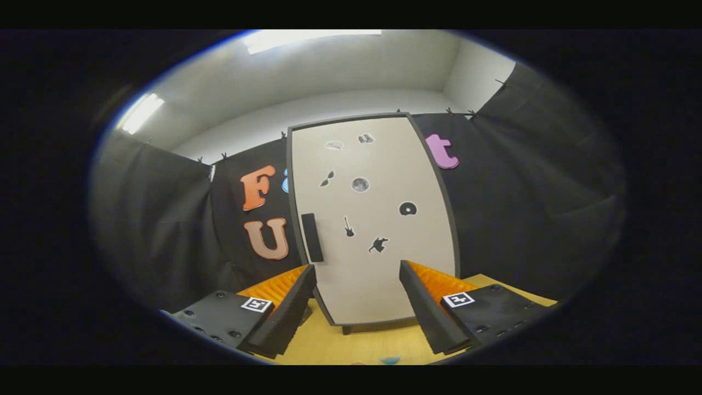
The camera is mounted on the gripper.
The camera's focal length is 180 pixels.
Which object lies further away from the lens, the point at (218, 184) or the point at (451, 271)?

Measured from the camera, the farther of the point at (218, 184) and the point at (451, 271) is the point at (218, 184).

I want to know how far the point at (328, 288) is from the camera.

The scene depth at the point at (328, 288) is 41.7 centimetres.

Okay, the point at (288, 260) versus the cabinet door @ (379, 230): which one's closer to the camera?

Comparing how far the point at (288, 260) and the cabinet door @ (379, 230) are from the camera, the nearer is the cabinet door @ (379, 230).

I want the depth gap: how far behind the point at (374, 260) is the point at (283, 241)?

The depth of the point at (283, 241) exceeds that of the point at (374, 260) by 50.9 centimetres.

Tell me the distance between the camera and the matt black handle @ (312, 238).

In this image, the depth of the matt black handle @ (312, 238) is roughly 41.7 centimetres.

i need the depth for the point at (208, 206)

From where the picture was taken, the point at (208, 206) is about 105.0 centimetres away.

